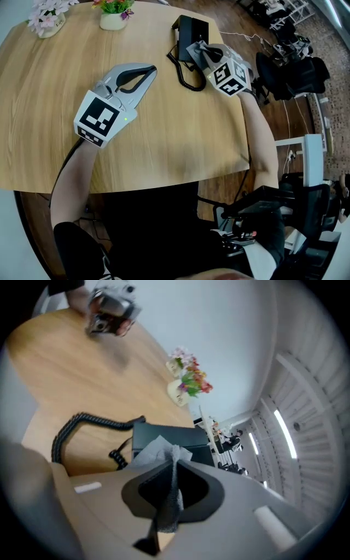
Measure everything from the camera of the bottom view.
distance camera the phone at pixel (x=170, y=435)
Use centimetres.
15.8 cm

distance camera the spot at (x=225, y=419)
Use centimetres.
328.7 cm

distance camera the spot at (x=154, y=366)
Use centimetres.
36.0 cm

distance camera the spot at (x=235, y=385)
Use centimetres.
166.5 cm

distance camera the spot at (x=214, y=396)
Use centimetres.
196.0 cm

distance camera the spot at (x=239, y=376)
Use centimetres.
145.3 cm

